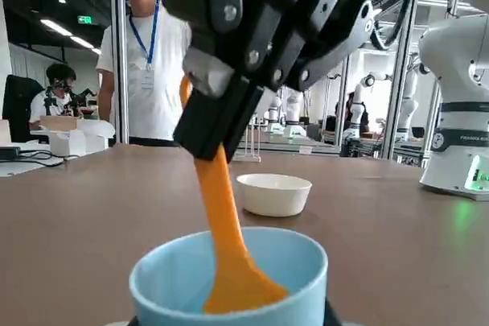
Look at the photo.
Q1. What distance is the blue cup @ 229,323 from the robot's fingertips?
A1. 2.9 in

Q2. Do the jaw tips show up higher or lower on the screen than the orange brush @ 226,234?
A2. lower

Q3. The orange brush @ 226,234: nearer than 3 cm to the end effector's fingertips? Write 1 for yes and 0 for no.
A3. 0

